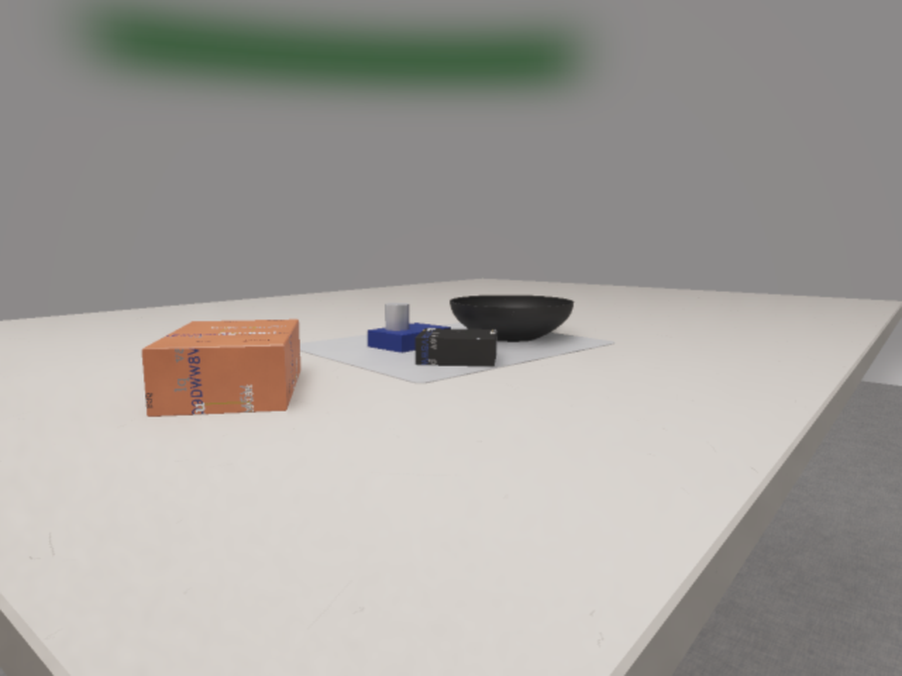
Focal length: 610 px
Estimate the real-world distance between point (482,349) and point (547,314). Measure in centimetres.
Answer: 12.0 cm
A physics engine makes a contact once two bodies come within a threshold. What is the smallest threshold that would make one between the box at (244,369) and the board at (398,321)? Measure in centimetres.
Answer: 10.6 cm
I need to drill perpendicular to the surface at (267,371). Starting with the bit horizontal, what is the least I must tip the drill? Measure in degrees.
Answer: 0°
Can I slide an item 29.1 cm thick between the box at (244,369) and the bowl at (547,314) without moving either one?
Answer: no
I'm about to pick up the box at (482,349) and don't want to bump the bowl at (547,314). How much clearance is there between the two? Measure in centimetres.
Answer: 4.1 cm
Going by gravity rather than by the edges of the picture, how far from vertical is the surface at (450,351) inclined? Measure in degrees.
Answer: 0°
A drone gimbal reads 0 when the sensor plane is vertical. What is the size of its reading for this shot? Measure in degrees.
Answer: 10°
